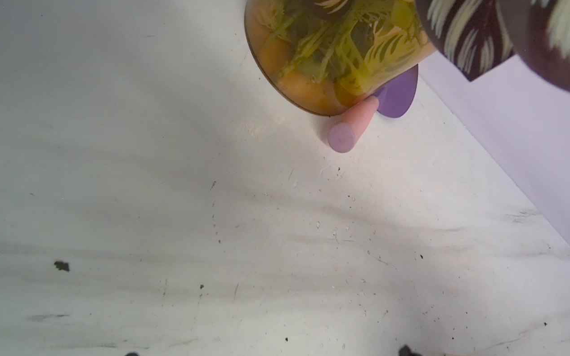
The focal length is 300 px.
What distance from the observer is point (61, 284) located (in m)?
0.157

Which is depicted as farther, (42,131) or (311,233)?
(311,233)

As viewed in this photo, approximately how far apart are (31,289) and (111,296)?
1.47 inches

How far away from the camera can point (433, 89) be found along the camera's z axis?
1.482 feet

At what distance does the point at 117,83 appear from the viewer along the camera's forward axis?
20.9cm

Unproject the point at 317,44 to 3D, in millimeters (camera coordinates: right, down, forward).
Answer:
(26, -99, 249)

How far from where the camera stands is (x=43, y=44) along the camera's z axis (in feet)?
0.629

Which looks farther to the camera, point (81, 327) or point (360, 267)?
point (360, 267)

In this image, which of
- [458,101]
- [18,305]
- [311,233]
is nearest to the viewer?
[18,305]

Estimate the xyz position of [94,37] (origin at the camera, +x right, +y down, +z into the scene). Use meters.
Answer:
(-0.131, -0.090, 0.211)

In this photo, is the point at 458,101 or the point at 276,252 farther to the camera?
the point at 458,101

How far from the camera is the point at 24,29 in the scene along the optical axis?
189mm

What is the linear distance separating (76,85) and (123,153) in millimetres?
50

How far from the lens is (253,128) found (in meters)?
0.258

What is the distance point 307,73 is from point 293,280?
0.163 metres

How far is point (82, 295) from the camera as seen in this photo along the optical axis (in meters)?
0.160

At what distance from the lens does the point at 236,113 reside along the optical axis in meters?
0.253

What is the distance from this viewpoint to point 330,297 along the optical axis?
0.806 ft

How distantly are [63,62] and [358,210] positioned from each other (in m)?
0.255

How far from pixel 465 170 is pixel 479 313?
0.178 meters

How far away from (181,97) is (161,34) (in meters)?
0.050

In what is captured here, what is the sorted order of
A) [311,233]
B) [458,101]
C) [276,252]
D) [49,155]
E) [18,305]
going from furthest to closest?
[458,101], [311,233], [276,252], [49,155], [18,305]

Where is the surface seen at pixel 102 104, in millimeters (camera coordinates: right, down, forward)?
(-119, -44, 199)
